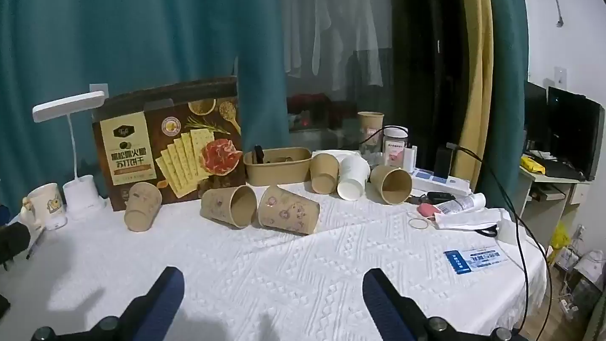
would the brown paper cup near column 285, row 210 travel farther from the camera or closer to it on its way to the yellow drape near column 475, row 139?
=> Farther.
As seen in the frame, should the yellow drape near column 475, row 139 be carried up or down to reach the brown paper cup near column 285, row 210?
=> Down.
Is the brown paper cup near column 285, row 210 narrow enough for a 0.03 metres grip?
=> No.
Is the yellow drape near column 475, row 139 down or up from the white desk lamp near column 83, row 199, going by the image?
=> Up.
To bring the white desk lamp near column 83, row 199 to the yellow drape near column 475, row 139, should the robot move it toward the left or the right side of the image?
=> Right.
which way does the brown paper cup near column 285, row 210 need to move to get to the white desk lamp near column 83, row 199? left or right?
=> Left.
